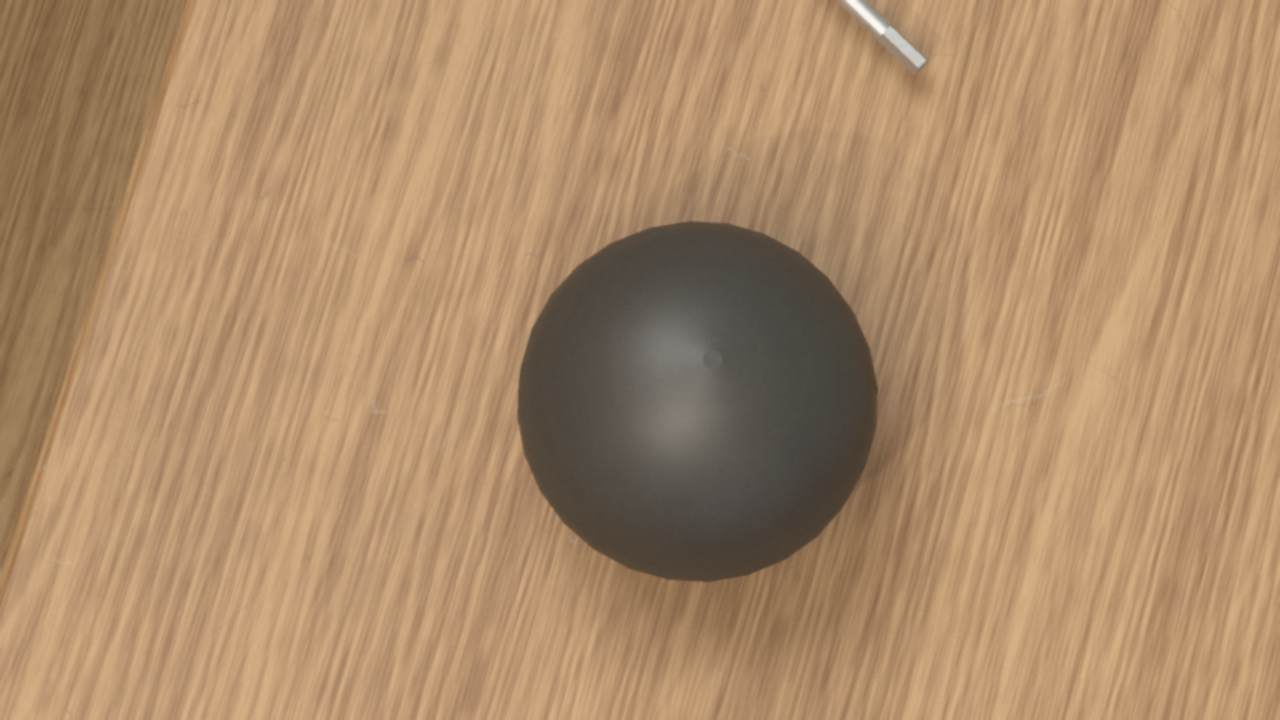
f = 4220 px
How far away from the viewer does the spot at (303, 204) sit? Tell me briefly.
Answer:
From where the picture was taken, the spot at (303, 204) is about 0.818 m away.
I'd like the distance from the camera to the ball at (697, 401). Tell me briefly.
Answer:
The distance between the lens and the ball at (697, 401) is 0.747 m.
How far away does the spot at (810, 697) sit from the point where this was shot? Tell me briefly.
Answer:
Along the camera's viewing axis, the spot at (810, 697) is 0.803 m out.
